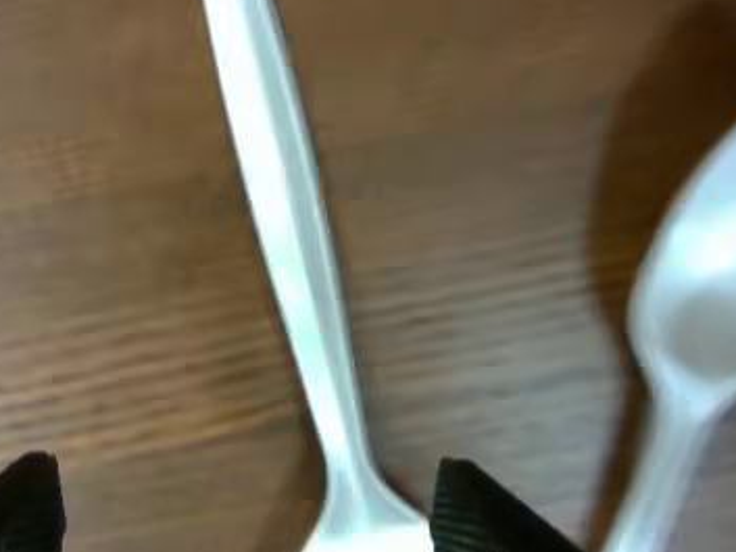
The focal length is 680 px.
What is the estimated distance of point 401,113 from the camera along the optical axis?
0.396 feet

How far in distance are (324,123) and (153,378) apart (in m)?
0.06

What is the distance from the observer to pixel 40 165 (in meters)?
0.11

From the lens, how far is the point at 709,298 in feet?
0.45

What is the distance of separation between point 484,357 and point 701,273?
0.04 m

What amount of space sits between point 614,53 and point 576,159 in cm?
2.0

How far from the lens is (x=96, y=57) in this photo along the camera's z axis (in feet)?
0.34

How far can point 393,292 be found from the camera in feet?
0.43

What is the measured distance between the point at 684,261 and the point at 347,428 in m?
0.07

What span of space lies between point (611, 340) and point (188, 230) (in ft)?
0.29

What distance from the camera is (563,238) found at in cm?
13.6

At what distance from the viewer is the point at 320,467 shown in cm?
14.0

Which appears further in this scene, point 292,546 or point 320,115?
point 292,546

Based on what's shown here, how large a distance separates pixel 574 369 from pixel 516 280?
0.02m

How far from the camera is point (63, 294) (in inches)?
4.55

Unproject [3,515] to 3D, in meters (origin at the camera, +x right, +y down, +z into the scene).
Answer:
(-0.039, 0.026, 0.068)

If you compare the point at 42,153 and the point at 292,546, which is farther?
the point at 292,546

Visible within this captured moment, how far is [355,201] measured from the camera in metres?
0.12

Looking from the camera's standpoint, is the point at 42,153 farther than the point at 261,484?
No

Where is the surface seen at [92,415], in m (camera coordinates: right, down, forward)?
(-0.053, 0.027, 0.124)

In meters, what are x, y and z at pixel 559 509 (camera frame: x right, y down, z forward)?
(0.040, 0.050, 0.157)
